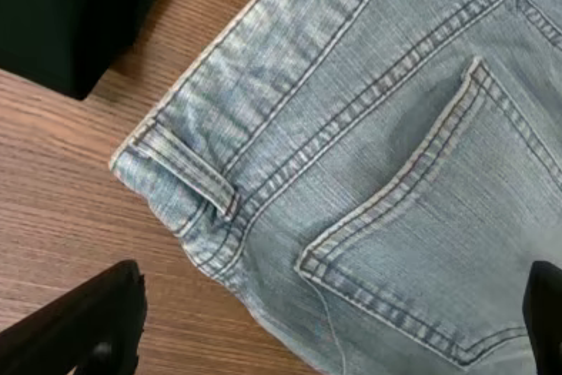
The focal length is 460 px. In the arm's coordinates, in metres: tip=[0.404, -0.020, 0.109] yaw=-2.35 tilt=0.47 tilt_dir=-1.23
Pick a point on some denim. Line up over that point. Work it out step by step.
Denim: pixel (485, 99)
Spot straight below the gripper: (280, 185)
Gap right in the image: about 0.102 m
Gap up in the image: about 0.040 m
Image right, in the arm's axes = (cos(yaw), sin(yaw)) = (cos(-2.35), sin(-2.35)) = (-0.703, -0.711)
Image up, in the arm's axes = (-sin(yaw), cos(yaw)) = (0.711, -0.703)
Move = gap right * image right + gap up * image up = 0.102 * (-0.703, -0.711) + 0.040 * (0.711, -0.703) = (-0.043, -0.101) m
Goal = tip + move = (0.404, -0.020) + (-0.043, -0.101) = (0.361, -0.121) m
Length of the move = sqrt((-0.043)^2 + (-0.101)^2) = 0.110 m
Lined up before the move (within 0.02 m)? 0.110 >= 0.02, so no
